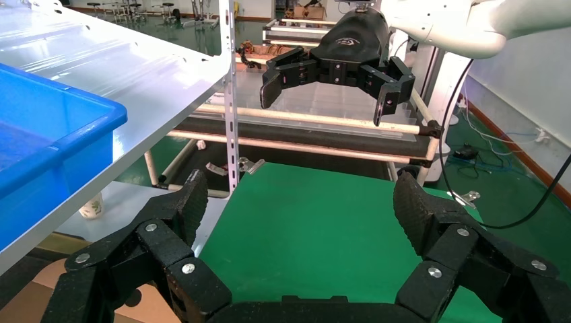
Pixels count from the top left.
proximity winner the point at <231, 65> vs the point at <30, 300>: point at <30, 300>
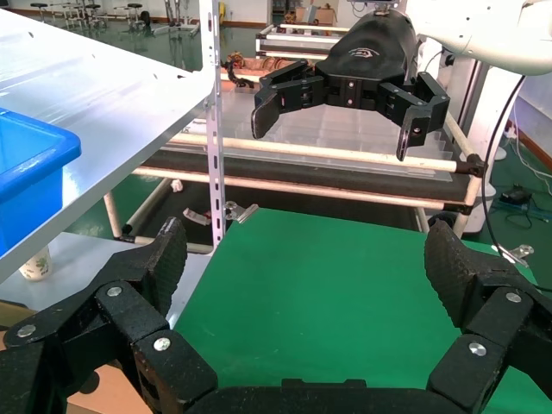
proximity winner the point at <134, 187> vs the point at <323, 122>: point at <323, 122>
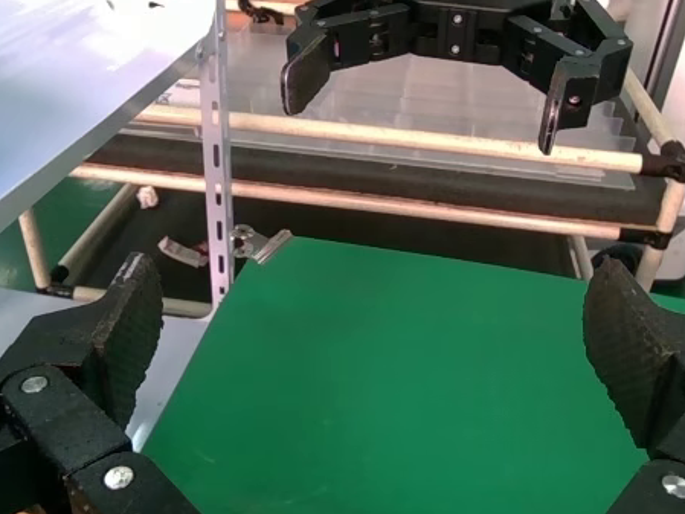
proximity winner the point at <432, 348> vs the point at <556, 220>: point at <432, 348>
